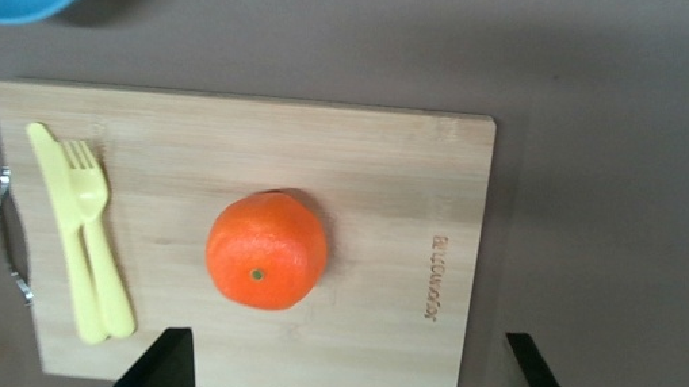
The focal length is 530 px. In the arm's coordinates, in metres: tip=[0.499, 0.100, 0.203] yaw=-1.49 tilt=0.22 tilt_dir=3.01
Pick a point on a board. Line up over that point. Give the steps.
Board: pixel (394, 180)
Where the gripper would land: (379, 170)
Gap right in the image ≈ 0.009 m
Gap up in the image ≈ -0.007 m
Image right, in the arm's axes = (cos(yaw), sin(yaw)) = (cos(-1.49), sin(-1.49)) = (0.081, -0.997)
Image up, in the arm's axes = (-sin(yaw), cos(yaw)) = (0.997, 0.081)
Move = gap right × image right + gap up × image up = 0.009 × (0.081, -0.997) + (-0.007) × (0.997, 0.081) = (-0.006, -0.010) m
New position = tip + move = (0.499, 0.100) + (-0.006, -0.010) = (0.493, 0.090) m
Length of the move = √((-0.006)² + (-0.010)²) = 0.012 m
Lined up before the move (within 0.02 m)? 0.012 < 0.02, so yes
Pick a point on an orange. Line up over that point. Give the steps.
Orange: pixel (267, 241)
Where the gripper would land: (379, 170)
Gap right in the image ≈ -0.064 m
Gap up in the image ≈ -0.028 m
Image right, in the arm's axes = (cos(yaw), sin(yaw)) = (cos(-1.49), sin(-1.49)) = (0.081, -0.997)
Image up, in the arm's axes = (-sin(yaw), cos(yaw)) = (0.997, 0.081)
Move = gap right × image right + gap up × image up = -0.064 × (0.081, -0.997) + (-0.028) × (0.997, 0.081) = (-0.033, 0.062) m
New position = tip + move = (0.499, 0.100) + (-0.033, 0.062) = (0.466, 0.162) m
Length of the move = √((-0.033)² + 0.062²) = 0.070 m
Lined up before the move (within 0.02 m)? 0.070 ≥ 0.02, so no
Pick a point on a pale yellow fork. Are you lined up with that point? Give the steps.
Pale yellow fork: pixel (87, 176)
Where the gripper would land: (379, 170)
Gap right in the image ≈ -0.199 m
Gap up in the image ≈ -0.003 m
Image right, in the arm's axes = (cos(yaw), sin(yaw)) = (cos(-1.49), sin(-1.49)) = (0.081, -0.997)
Image up, in the arm's axes = (-sin(yaw), cos(yaw)) = (0.997, 0.081)
Move = gap right × image right + gap up × image up = -0.199 × (0.081, -0.997) + (-0.003) × (0.997, 0.081) = (-0.019, 0.198) m
New position = tip + move = (0.499, 0.100) + (-0.019, 0.198) = (0.480, 0.298) m
Length of the move = √((-0.019)² + 0.198²) = 0.199 m
Lined up (within 0.02 m)? 0.199 ≥ 0.02, so no
